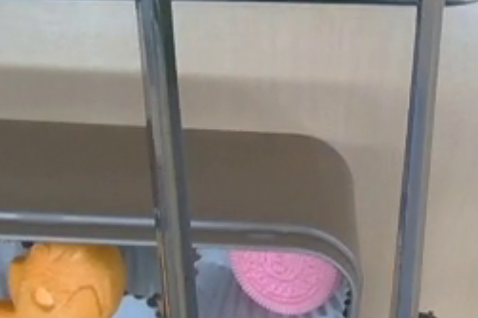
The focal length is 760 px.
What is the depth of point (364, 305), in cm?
30.5
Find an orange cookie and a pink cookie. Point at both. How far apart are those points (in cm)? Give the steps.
Orange cookie: pixel (65, 286), depth ≈ 23.8 cm
Pink cookie: pixel (286, 282), depth ≈ 25.9 cm
Difference in the image plane ≈ 6.9 cm
Depth difference = 25.9 - 23.8 = 2.1 cm
Distance = sqrt(difference in the image plane^2 + depth difference^2) = sqrt(6.9^2 + 2.1^2) = 7.2 cm
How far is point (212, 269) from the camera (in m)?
0.256
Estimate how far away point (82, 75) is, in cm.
24.1
